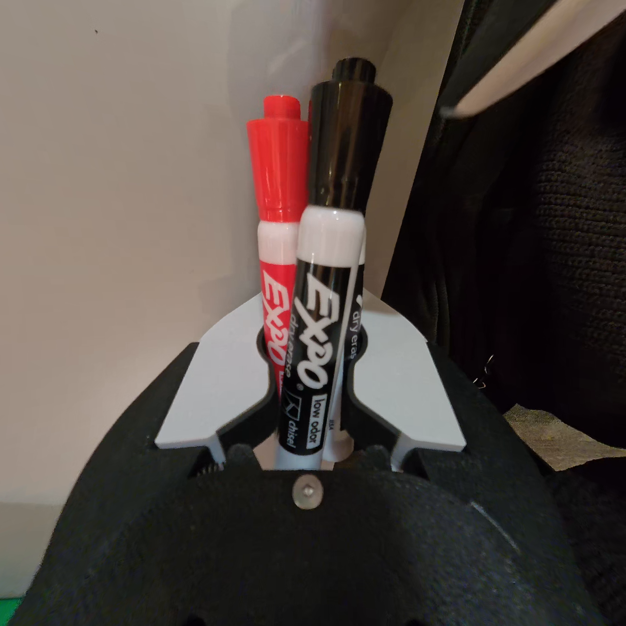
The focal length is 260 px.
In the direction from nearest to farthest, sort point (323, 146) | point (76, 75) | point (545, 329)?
1. point (323, 146)
2. point (76, 75)
3. point (545, 329)

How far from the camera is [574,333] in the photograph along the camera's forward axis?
0.165m

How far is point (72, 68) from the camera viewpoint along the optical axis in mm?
108

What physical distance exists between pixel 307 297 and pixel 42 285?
0.147m

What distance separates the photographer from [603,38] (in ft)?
0.508

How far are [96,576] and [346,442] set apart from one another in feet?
0.263

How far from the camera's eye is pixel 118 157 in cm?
12.0

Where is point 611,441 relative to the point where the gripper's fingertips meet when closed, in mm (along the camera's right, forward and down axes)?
(233, 59, 108)

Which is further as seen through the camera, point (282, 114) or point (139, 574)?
point (282, 114)

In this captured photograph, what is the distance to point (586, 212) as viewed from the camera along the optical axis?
0.146 meters

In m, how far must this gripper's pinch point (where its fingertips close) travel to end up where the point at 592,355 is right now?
0.177

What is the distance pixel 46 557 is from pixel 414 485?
2.62 inches

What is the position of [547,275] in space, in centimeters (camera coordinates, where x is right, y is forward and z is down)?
(14.9, 16.6, -2.3)

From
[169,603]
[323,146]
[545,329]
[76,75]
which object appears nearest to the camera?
[169,603]

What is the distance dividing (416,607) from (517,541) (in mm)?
24

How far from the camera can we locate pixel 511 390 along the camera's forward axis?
25.5cm

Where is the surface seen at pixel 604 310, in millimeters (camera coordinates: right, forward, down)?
(163, 146, -1)

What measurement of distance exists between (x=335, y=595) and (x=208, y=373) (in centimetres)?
5.9

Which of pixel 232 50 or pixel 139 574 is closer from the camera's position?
pixel 139 574

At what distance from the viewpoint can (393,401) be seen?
2.84 inches

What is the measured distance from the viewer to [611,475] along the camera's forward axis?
0.181 m

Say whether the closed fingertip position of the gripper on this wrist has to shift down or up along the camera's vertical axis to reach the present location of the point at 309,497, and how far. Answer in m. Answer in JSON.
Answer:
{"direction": "down", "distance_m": 0.046}

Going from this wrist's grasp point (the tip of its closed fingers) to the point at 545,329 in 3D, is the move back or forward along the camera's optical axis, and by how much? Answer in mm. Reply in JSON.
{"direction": "forward", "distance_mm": 48}

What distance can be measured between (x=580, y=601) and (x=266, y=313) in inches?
3.44

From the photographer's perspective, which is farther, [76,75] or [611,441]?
[611,441]

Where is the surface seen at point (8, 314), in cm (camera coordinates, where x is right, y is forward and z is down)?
(-15.3, 13.2, 0.1)

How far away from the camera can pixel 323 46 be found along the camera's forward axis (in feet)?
0.400
